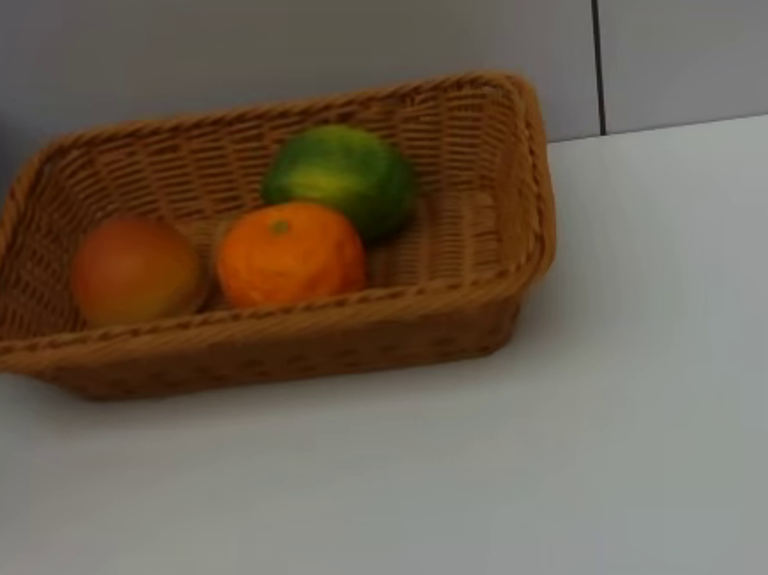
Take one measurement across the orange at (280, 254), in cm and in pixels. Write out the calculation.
True span ~ 7.2 cm
Edges: (218, 263), (361, 243)
Span in the image = sqrt((361 - 218)**2 + (263 - 243)**2) = 144 px
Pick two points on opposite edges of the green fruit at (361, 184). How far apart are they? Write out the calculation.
True span ~ 7.7 cm
Edges: (279, 153), (414, 204)
Span in the image = sqrt((414 - 279)**2 + (204 - 153)**2) = 144 px
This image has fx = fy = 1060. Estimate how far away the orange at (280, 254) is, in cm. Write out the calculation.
Depth = focal length * true span / span in the image = 1060 * 7.2 / 144 = 53.0 cm
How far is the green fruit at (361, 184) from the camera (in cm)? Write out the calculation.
Depth = focal length * true span / span in the image = 1060 * 7.7 / 144 = 56.7 cm
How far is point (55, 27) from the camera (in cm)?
58.9
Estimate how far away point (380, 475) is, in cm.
50.5
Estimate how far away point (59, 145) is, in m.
0.610
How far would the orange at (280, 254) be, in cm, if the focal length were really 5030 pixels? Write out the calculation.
Depth = focal length * true span / span in the image = 5030 * 7.2 / 144 = 251.5 cm
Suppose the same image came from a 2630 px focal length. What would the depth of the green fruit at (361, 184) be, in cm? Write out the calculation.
Depth = focal length * true span / span in the image = 2630 * 7.7 / 144 = 140.6 cm
